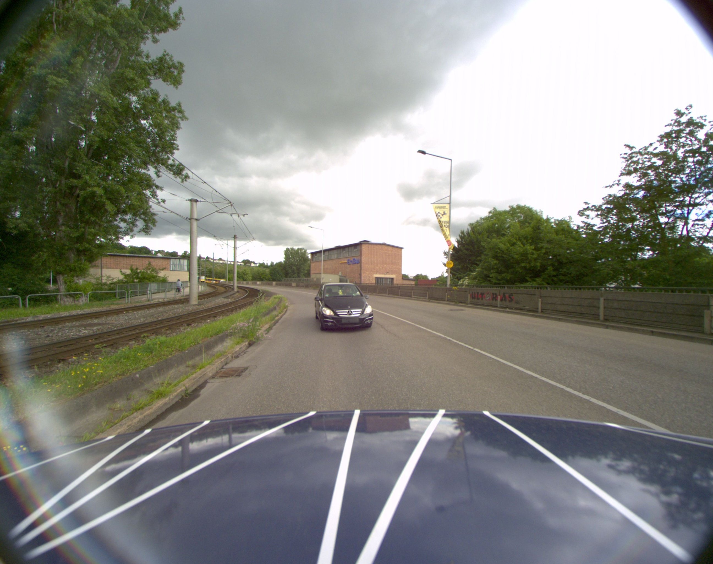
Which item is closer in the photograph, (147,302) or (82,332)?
(82,332)

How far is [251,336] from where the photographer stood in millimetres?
6481

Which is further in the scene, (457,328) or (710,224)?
(710,224)

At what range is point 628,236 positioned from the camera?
12.8 meters

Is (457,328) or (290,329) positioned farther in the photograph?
(290,329)

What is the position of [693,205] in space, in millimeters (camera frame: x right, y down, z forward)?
(13792, -3260, 10286)

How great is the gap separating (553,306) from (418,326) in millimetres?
5064

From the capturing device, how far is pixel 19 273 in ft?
52.1

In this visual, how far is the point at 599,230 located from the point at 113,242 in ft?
97.6

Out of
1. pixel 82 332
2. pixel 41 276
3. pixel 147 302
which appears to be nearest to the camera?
pixel 82 332

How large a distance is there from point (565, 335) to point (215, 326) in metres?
10.6

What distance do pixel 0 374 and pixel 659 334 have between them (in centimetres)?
1373

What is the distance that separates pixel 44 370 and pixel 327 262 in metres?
54.7

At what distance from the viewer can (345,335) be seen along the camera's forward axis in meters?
8.21

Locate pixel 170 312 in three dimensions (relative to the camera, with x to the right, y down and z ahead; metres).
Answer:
(-9.48, 1.39, 12.68)

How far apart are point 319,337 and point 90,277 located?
745 inches

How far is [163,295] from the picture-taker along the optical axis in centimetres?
2455

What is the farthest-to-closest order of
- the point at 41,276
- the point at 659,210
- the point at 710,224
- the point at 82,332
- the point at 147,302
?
the point at 41,276
the point at 147,302
the point at 659,210
the point at 710,224
the point at 82,332

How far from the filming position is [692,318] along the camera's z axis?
5.85 metres

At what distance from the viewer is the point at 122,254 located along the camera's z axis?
4221cm

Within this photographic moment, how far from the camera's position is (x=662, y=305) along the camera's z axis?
6.34m

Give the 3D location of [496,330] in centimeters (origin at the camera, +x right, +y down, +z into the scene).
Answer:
(450, 147, 811)

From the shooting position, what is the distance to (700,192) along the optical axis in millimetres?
10549
